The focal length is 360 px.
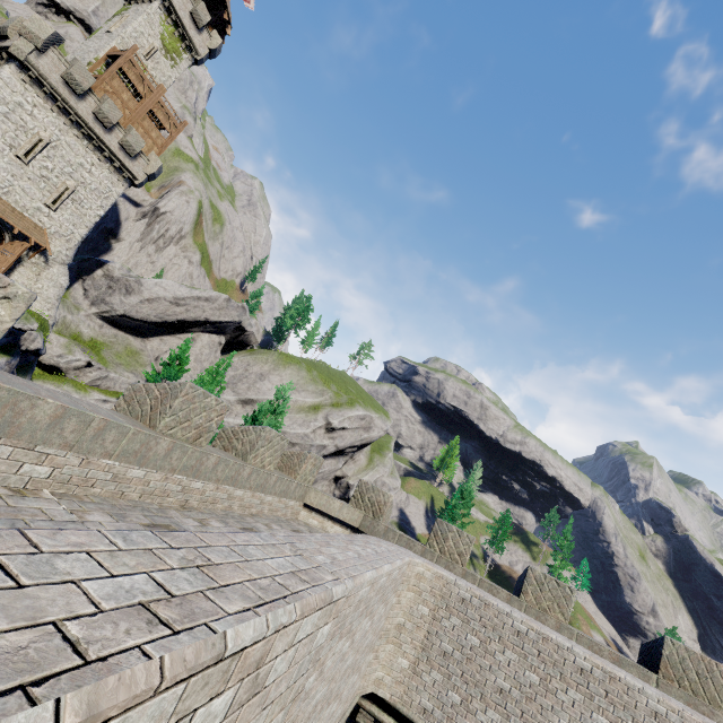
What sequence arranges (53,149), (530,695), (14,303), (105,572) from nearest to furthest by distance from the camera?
1. (105,572)
2. (14,303)
3. (530,695)
4. (53,149)

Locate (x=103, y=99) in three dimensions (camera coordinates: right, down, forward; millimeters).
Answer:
(-20563, -20833, 28797)

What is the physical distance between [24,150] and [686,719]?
137 feet

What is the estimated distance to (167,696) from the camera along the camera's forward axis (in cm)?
129

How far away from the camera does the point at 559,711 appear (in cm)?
652

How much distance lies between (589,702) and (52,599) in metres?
9.04

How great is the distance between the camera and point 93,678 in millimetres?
1043

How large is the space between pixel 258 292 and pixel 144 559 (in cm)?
6803

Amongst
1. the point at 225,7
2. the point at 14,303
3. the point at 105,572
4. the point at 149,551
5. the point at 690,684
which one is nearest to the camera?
the point at 105,572

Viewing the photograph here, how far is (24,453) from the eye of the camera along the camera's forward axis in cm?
424

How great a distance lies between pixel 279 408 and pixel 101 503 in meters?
9.66

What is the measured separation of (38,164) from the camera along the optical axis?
88.9 ft

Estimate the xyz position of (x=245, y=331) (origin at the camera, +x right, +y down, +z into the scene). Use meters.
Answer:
(-15.45, -3.99, 48.22)

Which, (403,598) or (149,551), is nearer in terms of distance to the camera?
(149,551)

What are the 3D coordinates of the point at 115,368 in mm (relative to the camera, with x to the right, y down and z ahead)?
(-24702, 738, 36344)

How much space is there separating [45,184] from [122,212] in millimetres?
31973

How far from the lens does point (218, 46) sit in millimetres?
37969

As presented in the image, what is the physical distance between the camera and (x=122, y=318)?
38.8 meters

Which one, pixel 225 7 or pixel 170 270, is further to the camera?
pixel 170 270

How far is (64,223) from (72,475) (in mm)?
34620

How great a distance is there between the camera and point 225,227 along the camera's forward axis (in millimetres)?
73625

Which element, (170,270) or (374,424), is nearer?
(374,424)

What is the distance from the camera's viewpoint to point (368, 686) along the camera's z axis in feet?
22.8
